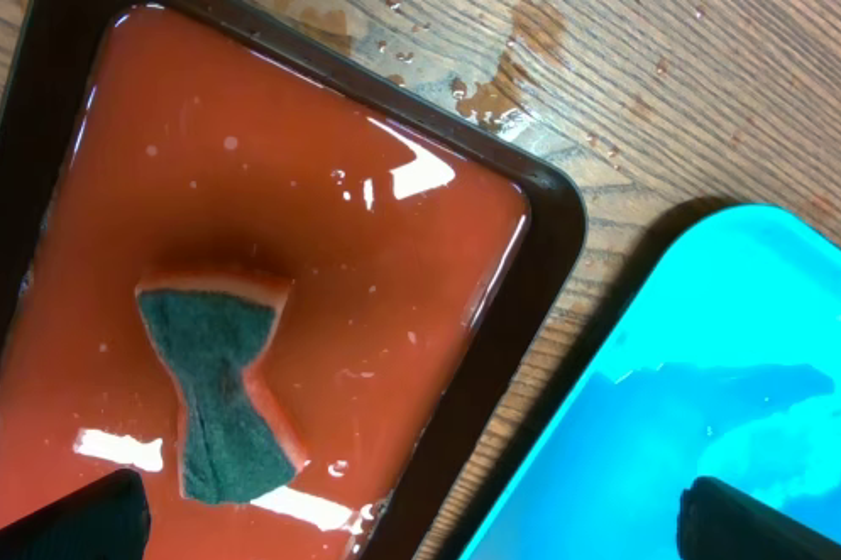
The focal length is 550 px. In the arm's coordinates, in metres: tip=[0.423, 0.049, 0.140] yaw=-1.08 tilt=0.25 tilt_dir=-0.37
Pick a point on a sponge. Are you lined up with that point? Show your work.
Sponge: pixel (212, 312)
Spot straight below the gripper: (346, 289)
Offset right in the image ≈ -0.048 m
Offset up in the image ≈ 0.001 m
Image right, in the arm's axes = (cos(yaw), sin(yaw)) = (cos(-1.08), sin(-1.08)) = (0.471, -0.882)
Image up, in the arm's axes = (-sin(yaw), cos(yaw)) = (0.882, 0.471)
Move = offset right × image right + offset up × image up = -0.048 × (0.471, -0.882) + 0.001 × (0.882, 0.471) = (-0.022, 0.043) m
Target = tip + move = (0.423, 0.049) + (-0.022, 0.043) = (0.401, 0.092) m
Length of the move = √((-0.022)² + 0.043²) = 0.048 m
Lined up (within 0.02 m)? 0.048 ≥ 0.02, so no
